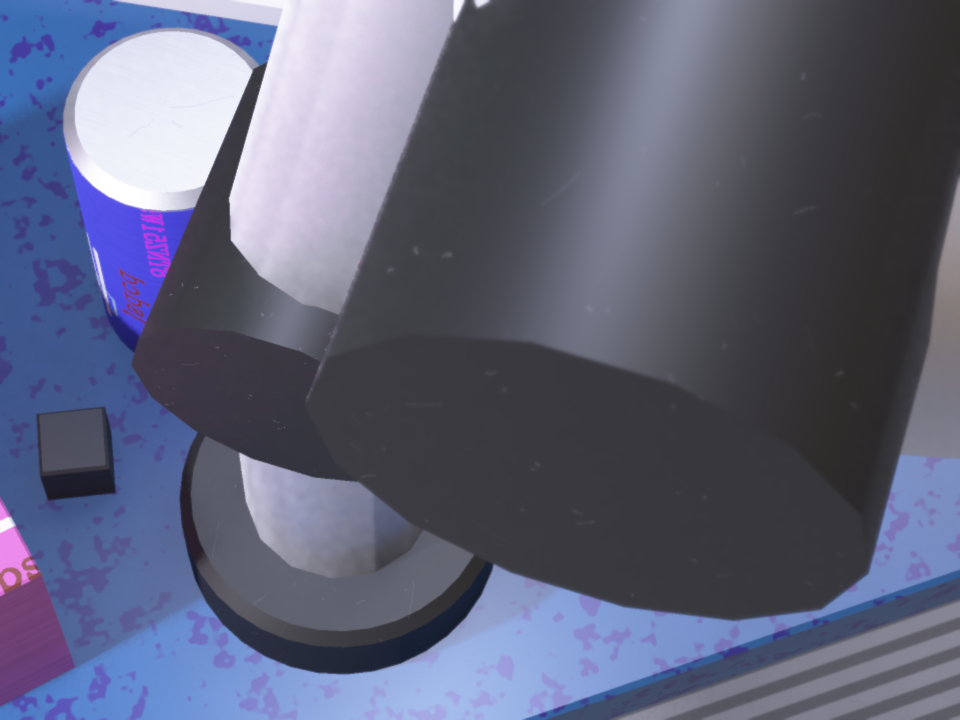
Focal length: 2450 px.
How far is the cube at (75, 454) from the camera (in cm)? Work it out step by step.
Actual size ≈ 3.0 cm
Endpoints: (71, 410), (80, 496)
Apparent size = √((80 − 71)² + (496 − 410)²) = 86 px
Depth = focal length × actual size / apparent size = 2450 × 3.0 / 86 = 85.5 cm
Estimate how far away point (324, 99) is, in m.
0.53
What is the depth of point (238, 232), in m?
0.61
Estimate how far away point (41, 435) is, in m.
0.81
